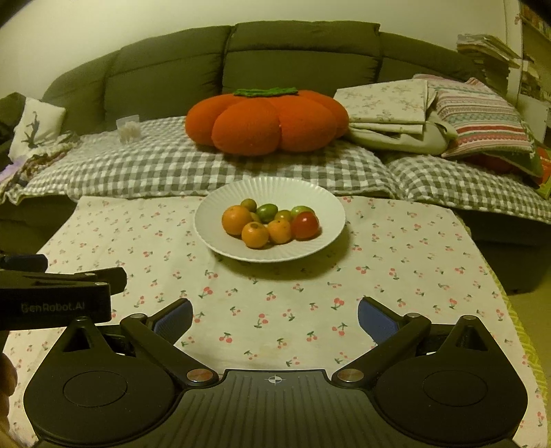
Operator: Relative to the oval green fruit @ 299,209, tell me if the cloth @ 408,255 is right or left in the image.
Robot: Right.
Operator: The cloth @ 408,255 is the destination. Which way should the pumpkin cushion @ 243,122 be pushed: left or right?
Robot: Right.
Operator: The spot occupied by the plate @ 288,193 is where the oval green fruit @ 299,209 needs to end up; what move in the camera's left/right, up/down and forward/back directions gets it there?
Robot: Left by 1.2cm / up by 3.4cm / forward by 6.6cm.
